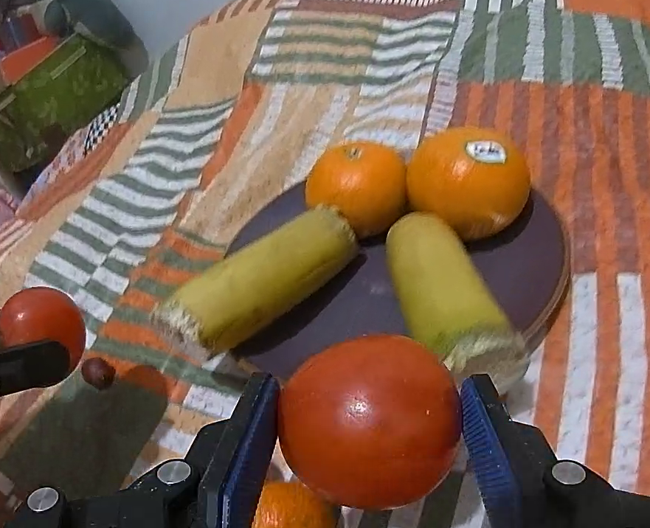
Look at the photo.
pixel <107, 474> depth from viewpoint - 21.3 cm
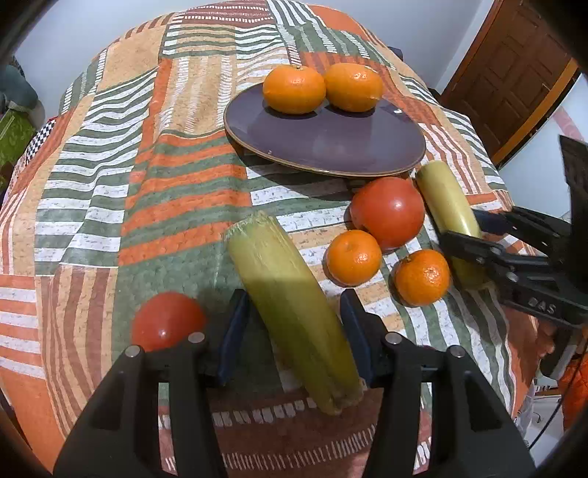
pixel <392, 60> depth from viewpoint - 33.1 cm
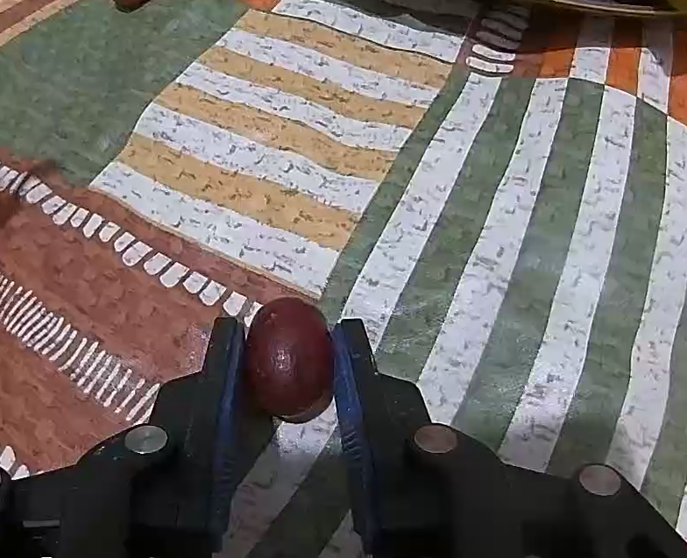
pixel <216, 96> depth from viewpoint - 17.2 cm
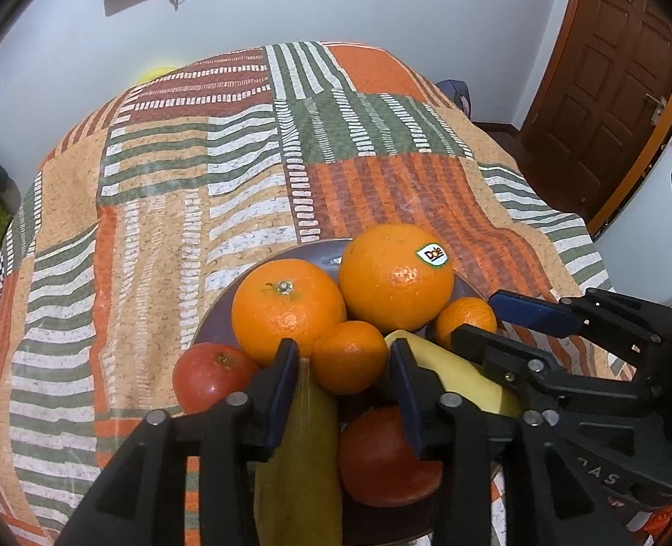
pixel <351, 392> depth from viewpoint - 11.2 cm
